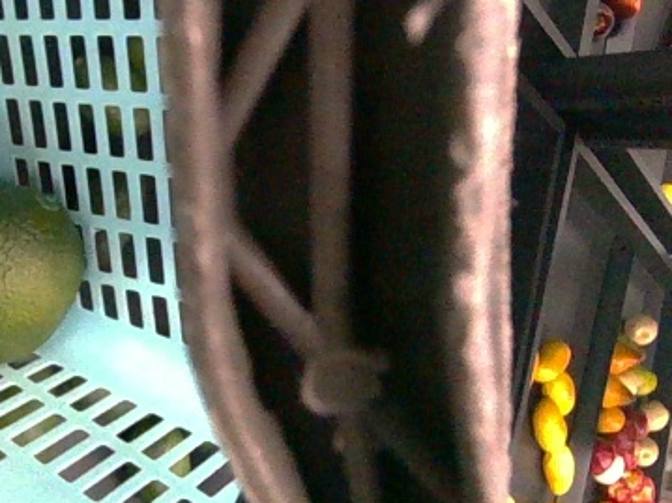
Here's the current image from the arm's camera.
relative depth the point at <23, 152> wrt the point at <53, 470> (centimetres) ... 5.3
the avocado at <12, 273> to the point at <103, 98> straight line (centimetres) ... 7.4
the avocado at <12, 273> camera depth (centimetres) ... 26.7
the point at <10, 19> depth from viewpoint (centimetres) ... 28.2
the point at <103, 98> observed depth (centimetres) ... 26.8
measured depth of the point at <17, 215> (centimetres) ... 27.5
